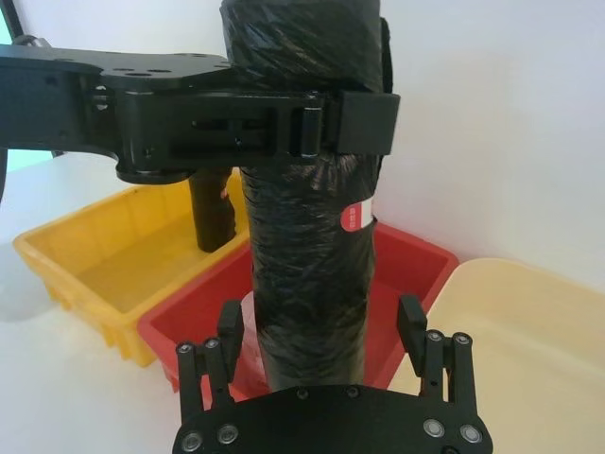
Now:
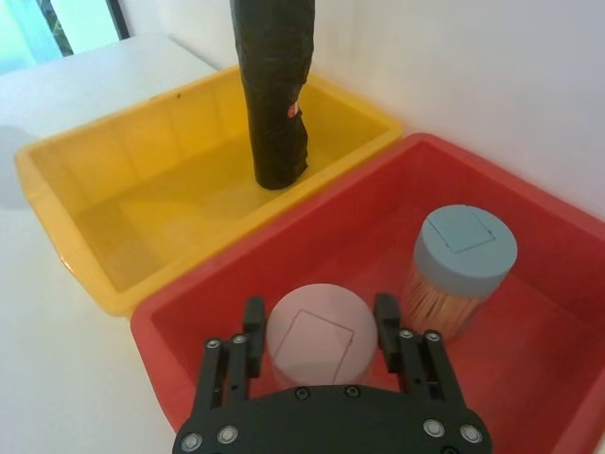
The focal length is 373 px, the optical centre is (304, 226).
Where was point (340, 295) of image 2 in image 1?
hidden
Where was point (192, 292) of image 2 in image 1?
[175, 307]
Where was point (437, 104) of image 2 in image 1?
hidden
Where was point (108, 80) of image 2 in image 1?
[58, 188]
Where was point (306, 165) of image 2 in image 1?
[235, 233]
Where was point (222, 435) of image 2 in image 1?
on the gripper
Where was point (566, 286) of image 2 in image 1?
[409, 280]
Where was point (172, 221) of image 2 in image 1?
[137, 283]
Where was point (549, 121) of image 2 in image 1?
[378, 185]
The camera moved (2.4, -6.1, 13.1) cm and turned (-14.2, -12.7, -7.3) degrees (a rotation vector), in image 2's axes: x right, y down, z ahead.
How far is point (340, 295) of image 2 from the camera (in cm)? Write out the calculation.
In image 1: hidden, so can't triangulate
Depth ≈ 16.9 cm
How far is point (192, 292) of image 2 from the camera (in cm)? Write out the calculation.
In image 1: (175, 307)
Lens distortion: small
Corrected for the turn = (175, 307) rotated by (14.2, 12.7, 7.3) degrees = (261, 201)
Disparity in y = 201 − 292 = -91 px
Pixels from centre = 201 − 226 = -25 px
Depth = (focal length × move down − pixels from centre × move ahead) ÷ disparity = (373 × (-6.1) − (-25) × 13.1) ÷ (-91) = (-2275.3 − (-327.5)) ÷ (-91) = -1947.8 ÷ (-91) = 21.4 cm
